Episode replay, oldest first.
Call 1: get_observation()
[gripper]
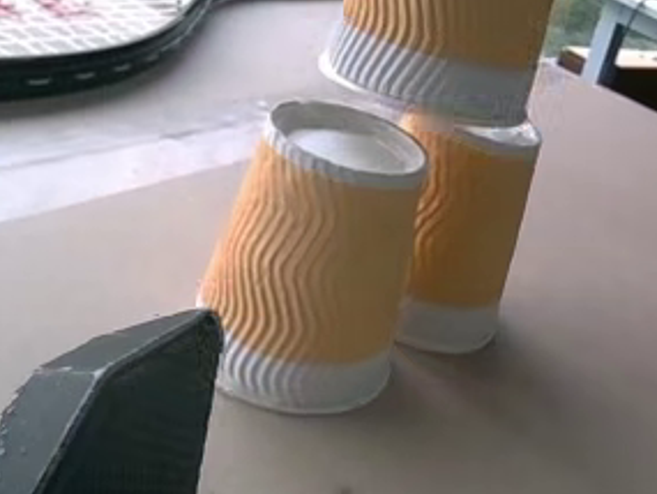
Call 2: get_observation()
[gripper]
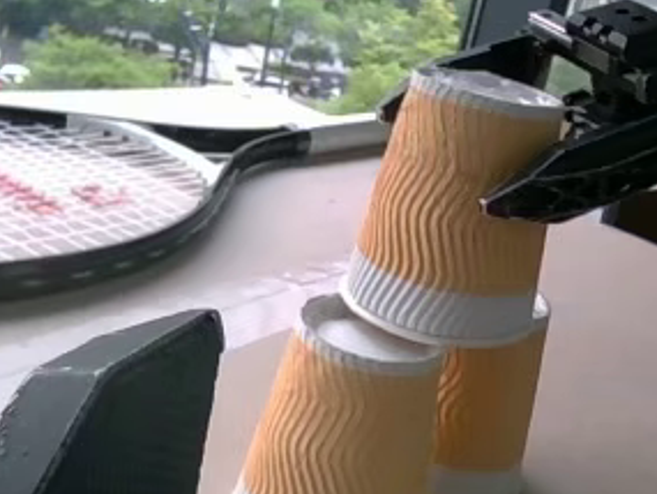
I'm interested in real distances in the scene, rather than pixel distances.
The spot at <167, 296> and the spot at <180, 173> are 16.0 centimeters apart.
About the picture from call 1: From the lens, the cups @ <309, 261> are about 27.8 centimeters away.
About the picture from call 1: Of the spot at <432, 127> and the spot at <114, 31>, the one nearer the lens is the spot at <432, 127>.
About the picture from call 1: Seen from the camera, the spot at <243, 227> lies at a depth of 28.9 centimeters.
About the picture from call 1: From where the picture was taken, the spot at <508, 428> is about 31.9 centimeters away.
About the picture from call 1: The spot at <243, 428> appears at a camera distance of 28.4 centimeters.
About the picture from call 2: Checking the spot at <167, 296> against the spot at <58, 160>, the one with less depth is the spot at <167, 296>.
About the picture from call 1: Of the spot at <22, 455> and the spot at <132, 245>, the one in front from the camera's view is the spot at <22, 455>.
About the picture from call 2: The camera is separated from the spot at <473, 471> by 35.7 centimeters.
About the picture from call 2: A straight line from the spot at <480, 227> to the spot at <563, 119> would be 4.7 centimeters long.
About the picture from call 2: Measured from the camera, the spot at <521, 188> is 29.8 centimeters away.
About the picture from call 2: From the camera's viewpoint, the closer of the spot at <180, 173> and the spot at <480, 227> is the spot at <480, 227>.
